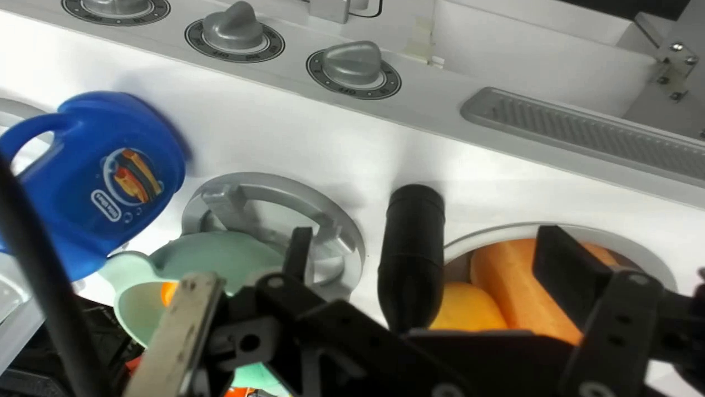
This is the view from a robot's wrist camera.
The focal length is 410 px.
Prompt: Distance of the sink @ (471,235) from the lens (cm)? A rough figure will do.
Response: approx. 24 centimetres

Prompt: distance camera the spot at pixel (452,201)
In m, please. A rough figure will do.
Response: approx. 0.23 metres

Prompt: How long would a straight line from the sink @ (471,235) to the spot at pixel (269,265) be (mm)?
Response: approx. 119 millimetres

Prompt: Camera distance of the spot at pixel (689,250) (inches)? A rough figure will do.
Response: approx. 9 inches

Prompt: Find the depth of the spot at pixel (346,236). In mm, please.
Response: approx. 244 millimetres

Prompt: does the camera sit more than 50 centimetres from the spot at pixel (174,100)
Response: no

